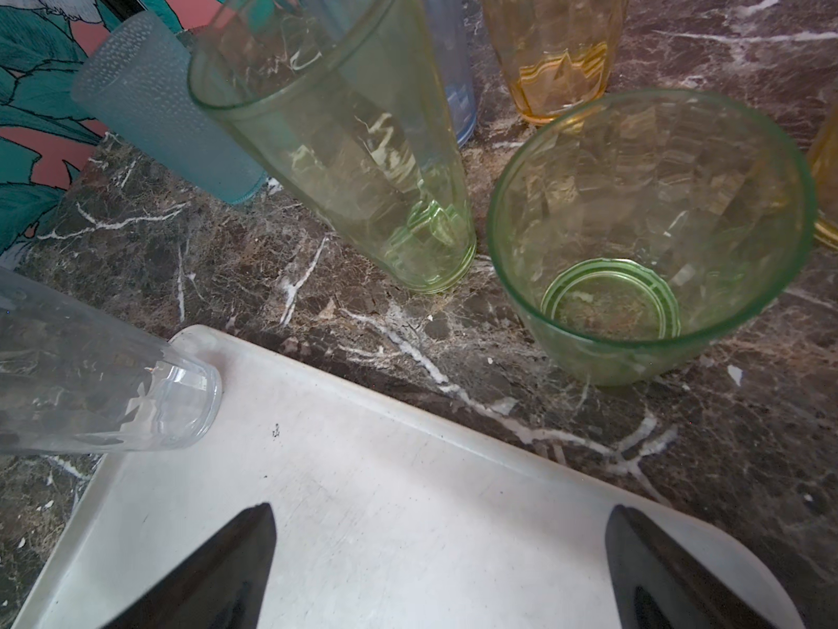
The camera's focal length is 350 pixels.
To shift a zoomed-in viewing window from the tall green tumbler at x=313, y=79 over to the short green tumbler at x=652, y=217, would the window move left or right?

right

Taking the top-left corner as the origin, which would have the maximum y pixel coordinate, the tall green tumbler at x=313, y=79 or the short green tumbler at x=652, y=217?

the short green tumbler

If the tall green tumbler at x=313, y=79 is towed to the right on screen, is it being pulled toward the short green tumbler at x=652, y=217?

yes

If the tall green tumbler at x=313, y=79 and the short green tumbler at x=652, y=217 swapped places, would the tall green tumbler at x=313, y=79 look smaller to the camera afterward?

yes

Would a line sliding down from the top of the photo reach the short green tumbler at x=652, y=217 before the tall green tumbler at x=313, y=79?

no

